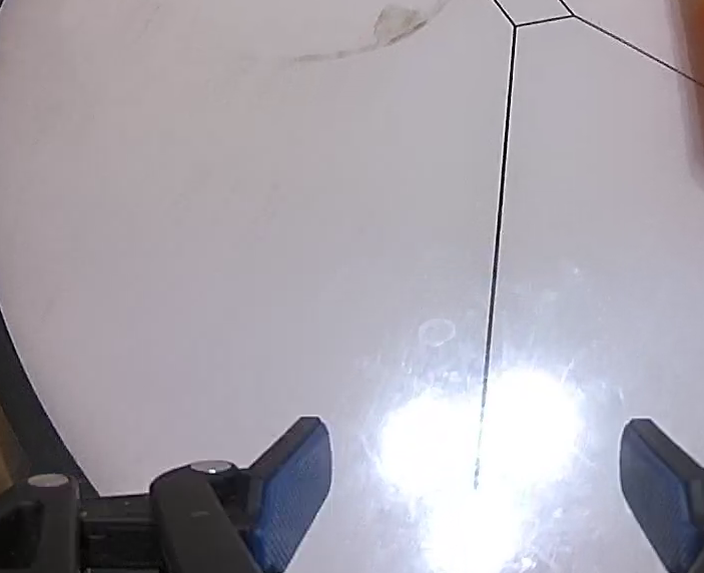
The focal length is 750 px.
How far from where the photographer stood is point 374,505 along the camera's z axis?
0.291 m

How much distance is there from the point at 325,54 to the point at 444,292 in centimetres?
17.4

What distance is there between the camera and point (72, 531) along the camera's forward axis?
0.273 feet

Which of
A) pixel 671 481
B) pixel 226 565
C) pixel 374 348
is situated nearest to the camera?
pixel 226 565

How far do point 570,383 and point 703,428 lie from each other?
65 millimetres

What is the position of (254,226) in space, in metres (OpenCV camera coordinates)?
(-0.048, -0.029, 0.362)

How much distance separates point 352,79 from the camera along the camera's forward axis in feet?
1.364

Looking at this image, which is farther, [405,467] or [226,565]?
[405,467]

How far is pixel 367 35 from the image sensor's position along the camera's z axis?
1.432ft

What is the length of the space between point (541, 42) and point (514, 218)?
5.58 inches

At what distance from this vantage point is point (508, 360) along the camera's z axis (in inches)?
12.71

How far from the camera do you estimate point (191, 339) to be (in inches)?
13.03

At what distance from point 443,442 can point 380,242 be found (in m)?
0.103

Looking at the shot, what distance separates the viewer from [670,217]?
362 mm

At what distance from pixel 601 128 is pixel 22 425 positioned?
33.7cm

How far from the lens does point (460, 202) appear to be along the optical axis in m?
0.369

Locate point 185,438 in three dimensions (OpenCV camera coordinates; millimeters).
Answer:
(-71, 64, 307)

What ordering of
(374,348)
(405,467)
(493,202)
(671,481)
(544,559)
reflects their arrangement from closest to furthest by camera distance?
1. (671,481)
2. (544,559)
3. (405,467)
4. (374,348)
5. (493,202)

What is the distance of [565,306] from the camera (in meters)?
0.336

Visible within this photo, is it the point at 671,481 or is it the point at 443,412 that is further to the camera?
the point at 443,412

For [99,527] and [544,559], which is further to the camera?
[544,559]

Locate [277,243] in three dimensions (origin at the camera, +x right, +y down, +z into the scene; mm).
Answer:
(-36, -20, 357)

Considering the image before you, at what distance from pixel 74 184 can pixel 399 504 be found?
0.771ft
